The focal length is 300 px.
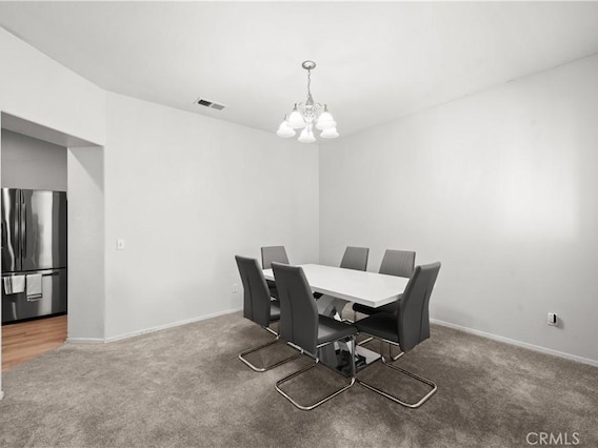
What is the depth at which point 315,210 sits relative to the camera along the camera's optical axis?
18.6ft

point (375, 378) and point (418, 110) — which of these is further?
point (418, 110)

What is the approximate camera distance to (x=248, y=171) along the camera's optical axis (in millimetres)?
4767

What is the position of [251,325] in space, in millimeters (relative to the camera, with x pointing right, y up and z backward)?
(-618, -1314, -3888)

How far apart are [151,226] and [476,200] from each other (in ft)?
13.1

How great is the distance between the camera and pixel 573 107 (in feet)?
9.33

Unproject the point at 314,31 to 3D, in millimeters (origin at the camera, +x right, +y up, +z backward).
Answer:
(120, 1510, -2344)

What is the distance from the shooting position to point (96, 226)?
3441 mm

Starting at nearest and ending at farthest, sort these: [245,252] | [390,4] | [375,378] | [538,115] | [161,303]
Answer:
[390,4]
[375,378]
[538,115]
[161,303]
[245,252]

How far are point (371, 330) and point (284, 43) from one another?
2.46 metres

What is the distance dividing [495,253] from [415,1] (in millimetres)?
2719

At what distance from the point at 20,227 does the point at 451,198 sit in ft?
18.8

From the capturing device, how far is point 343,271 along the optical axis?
3477 mm

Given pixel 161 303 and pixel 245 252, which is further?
pixel 245 252

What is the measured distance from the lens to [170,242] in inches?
156

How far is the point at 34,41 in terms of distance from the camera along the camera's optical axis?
8.26 ft

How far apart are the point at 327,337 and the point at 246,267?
96 centimetres

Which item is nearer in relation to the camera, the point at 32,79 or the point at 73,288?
the point at 32,79

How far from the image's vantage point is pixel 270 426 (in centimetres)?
195

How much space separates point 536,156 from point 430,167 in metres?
1.16

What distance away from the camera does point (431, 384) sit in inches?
94.1

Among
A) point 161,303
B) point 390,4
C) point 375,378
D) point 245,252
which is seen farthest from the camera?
point 245,252

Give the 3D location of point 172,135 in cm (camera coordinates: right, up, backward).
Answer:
(-167, 117, -398)
